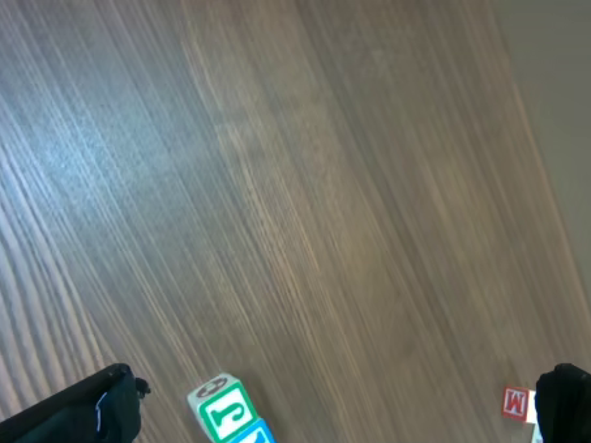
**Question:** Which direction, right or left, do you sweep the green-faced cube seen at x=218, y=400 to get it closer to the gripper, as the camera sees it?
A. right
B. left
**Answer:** A

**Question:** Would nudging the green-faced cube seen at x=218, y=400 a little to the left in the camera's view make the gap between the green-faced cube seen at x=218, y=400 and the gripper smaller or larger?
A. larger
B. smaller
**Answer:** A

